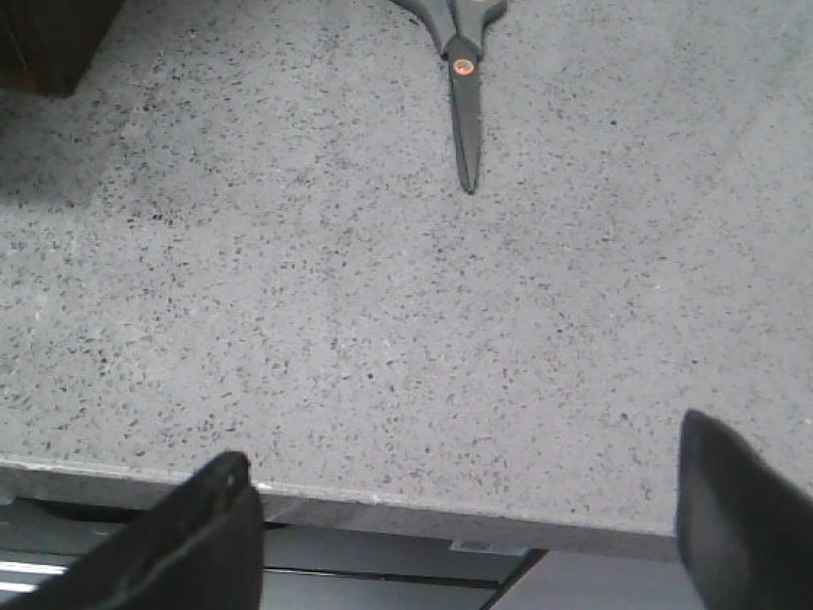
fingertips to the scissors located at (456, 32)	33.1 centimetres
